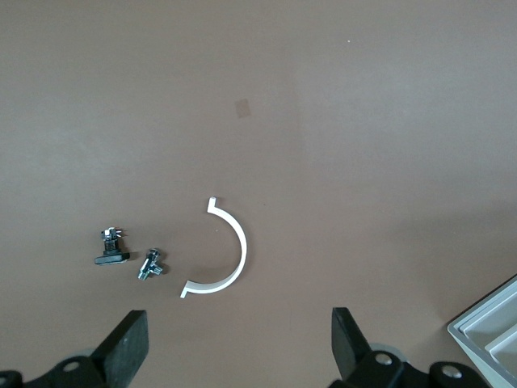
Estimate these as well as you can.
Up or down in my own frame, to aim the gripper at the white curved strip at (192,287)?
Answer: Down
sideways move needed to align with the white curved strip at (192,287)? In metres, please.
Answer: 0.118 metres left
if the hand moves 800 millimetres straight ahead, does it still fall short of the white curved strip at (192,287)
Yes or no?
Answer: No
